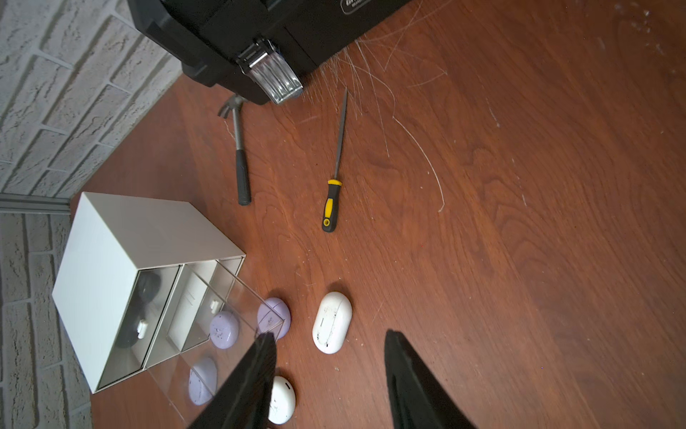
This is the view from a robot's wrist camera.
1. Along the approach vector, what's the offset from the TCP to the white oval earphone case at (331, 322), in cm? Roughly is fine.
13
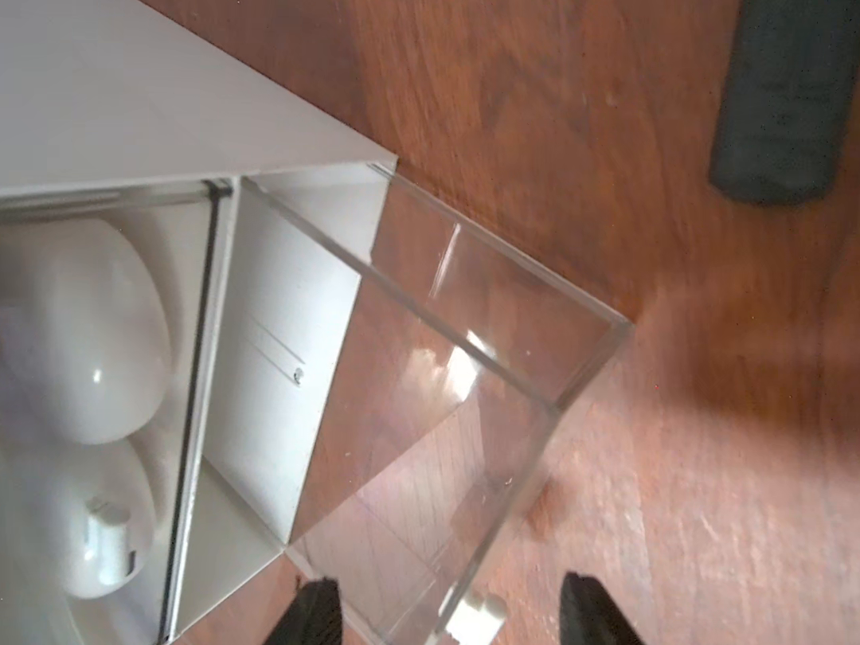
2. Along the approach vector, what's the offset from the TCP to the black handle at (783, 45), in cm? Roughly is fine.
3
